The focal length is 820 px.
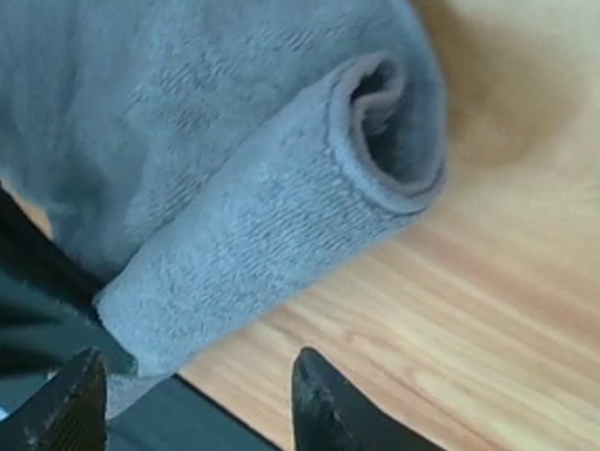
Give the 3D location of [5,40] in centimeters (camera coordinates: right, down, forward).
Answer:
(-12.0, -7.5, 32.2)

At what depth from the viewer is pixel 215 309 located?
0.260m

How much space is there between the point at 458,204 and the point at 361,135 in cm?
5.4

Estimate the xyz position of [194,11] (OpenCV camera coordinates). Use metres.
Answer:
(-0.035, -0.069, 0.264)

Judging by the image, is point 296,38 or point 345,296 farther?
point 345,296

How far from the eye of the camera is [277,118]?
225 mm

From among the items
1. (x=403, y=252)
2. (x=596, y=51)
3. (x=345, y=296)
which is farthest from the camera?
(x=345, y=296)

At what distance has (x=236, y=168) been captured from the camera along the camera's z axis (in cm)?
23.6

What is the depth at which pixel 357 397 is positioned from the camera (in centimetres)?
11.3

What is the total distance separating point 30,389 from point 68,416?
1.195ft

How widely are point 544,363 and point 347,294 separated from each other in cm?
7.0

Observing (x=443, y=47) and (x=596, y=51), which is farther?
(x=443, y=47)

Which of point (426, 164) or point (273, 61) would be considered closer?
point (426, 164)

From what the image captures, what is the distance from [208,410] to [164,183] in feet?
0.410

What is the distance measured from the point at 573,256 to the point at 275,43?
0.106m

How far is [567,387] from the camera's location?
9.88 inches

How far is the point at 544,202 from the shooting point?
23.3 centimetres

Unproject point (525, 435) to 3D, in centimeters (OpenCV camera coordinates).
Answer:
(7.1, 6.7, 26.6)

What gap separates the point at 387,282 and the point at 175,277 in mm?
71

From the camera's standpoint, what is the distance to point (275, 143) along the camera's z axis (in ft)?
0.724

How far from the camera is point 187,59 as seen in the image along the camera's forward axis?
10.54 inches

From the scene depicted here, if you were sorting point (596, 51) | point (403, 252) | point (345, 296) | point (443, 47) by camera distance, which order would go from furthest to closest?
point (345, 296)
point (403, 252)
point (443, 47)
point (596, 51)

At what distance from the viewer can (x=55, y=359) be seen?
0.294m
